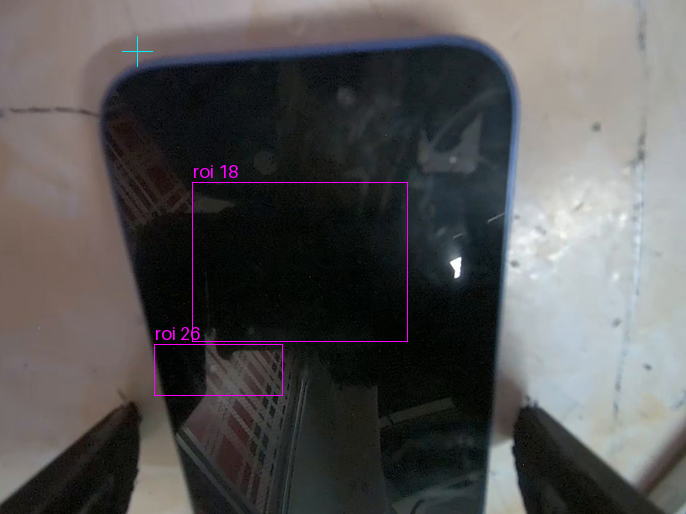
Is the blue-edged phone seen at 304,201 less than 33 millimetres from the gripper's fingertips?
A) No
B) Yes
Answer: A) No
